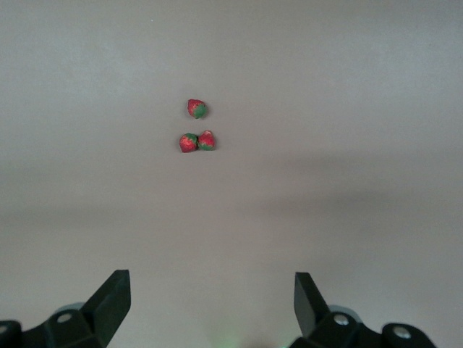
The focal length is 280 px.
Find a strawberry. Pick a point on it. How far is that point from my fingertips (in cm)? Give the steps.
Where the fingertips would meet: at (214, 277), depth ≈ 16.4 cm
Strawberry: at (197, 106), depth ≈ 49.5 cm
Forward = object depth - fingertip depth = 49.5 - 16.4 = 33.1 cm
Right of the fingertips ≈ -5.3 cm
Down from the fingertips ≈ -18.0 cm
Total distance = √(forward² + right² + down²) = √(33.1² + (-5.3)² + (-18.0)²) = 38.0 cm
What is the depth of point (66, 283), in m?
0.597
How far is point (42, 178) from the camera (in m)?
0.538
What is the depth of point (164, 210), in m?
0.565
